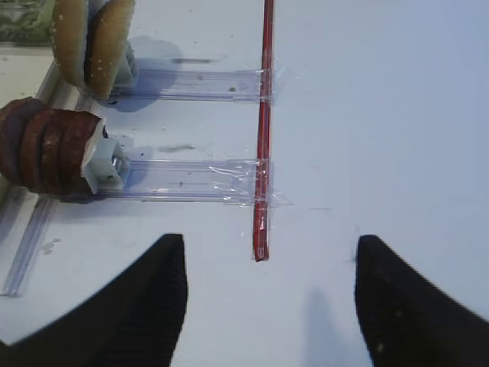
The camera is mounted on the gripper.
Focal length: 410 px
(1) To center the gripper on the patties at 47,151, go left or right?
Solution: left
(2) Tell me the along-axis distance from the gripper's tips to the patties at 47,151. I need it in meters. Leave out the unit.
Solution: 0.147
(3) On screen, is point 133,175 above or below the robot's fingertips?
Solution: above
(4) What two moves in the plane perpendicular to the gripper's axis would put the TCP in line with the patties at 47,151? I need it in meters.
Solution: left 0.141 / down 0.022
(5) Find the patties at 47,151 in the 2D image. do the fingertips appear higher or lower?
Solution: lower
